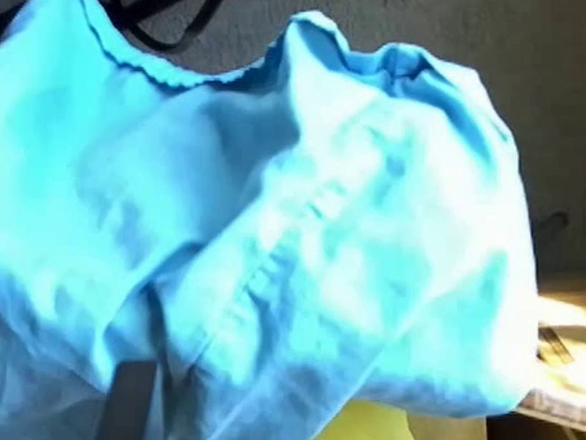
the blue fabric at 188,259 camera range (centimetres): 32.9
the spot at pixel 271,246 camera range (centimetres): 30.8
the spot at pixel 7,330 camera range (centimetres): 31.1
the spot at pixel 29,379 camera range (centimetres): 31.3
